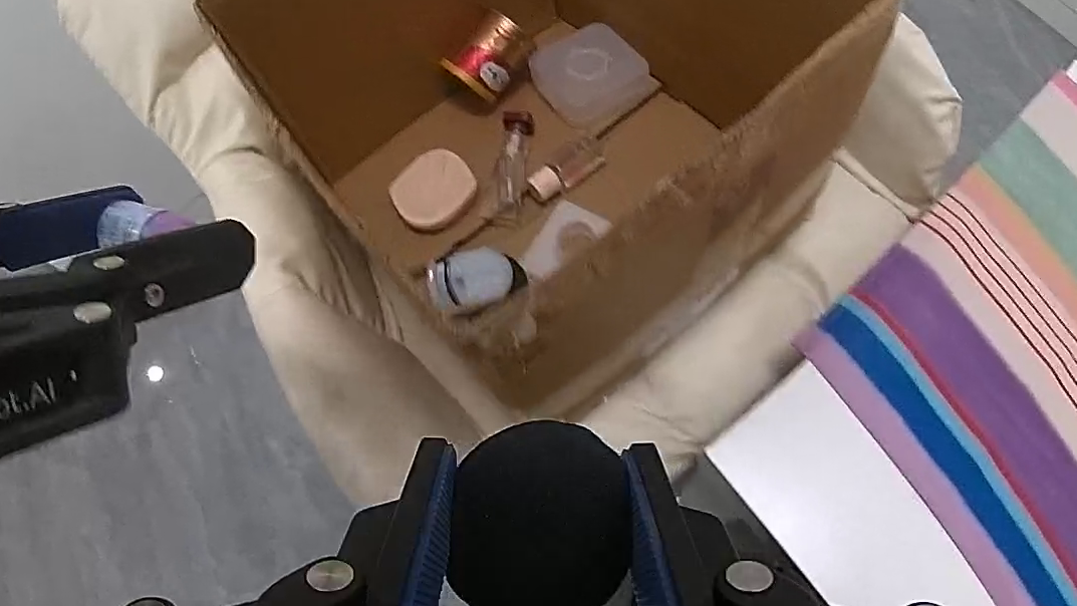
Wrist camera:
> If a sensor reports each object's distance from the lens in meters, which reading would be lower, the round black sponge seen at [540, 522] or the peach puff seen at [433, 188]?
the round black sponge
> Rotate this image 180 degrees: would the round black sponge seen at [540, 522] then appear higher than the peach puff seen at [433, 188]?
yes
